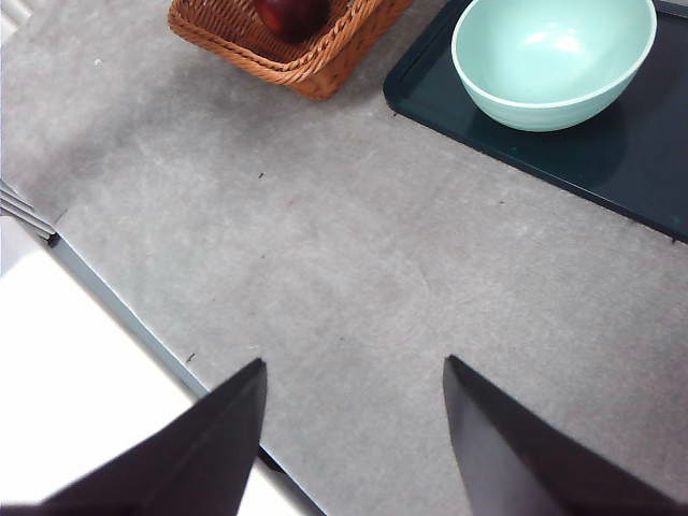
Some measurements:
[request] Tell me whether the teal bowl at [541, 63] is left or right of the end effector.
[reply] right
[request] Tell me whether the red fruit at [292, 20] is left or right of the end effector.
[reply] left
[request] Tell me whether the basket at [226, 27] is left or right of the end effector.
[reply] left
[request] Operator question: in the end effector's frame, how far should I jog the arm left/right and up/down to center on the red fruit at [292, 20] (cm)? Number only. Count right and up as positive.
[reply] (-5.1, 11.0)
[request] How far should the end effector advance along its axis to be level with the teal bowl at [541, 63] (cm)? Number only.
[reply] 28.6
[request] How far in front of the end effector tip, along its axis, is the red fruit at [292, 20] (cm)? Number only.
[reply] 35.9
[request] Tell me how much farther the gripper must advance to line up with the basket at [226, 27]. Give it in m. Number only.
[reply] 0.418
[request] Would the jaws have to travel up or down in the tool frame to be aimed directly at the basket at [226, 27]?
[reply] up
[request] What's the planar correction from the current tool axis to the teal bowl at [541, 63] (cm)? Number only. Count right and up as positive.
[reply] (14.0, 7.5)
